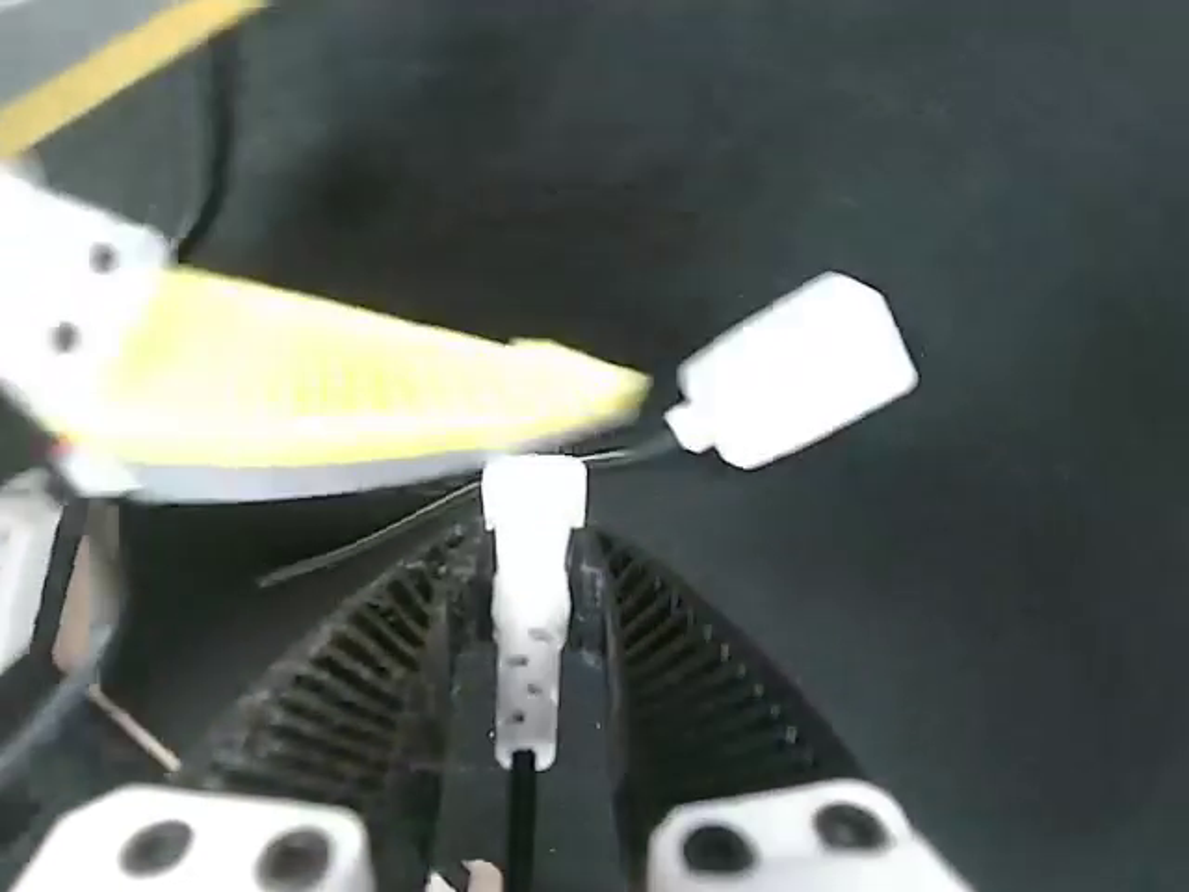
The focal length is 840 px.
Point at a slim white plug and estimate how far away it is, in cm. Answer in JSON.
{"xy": [534, 616], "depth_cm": 12.6}
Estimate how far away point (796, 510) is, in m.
0.240
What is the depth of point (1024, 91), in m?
0.204
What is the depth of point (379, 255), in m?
0.216
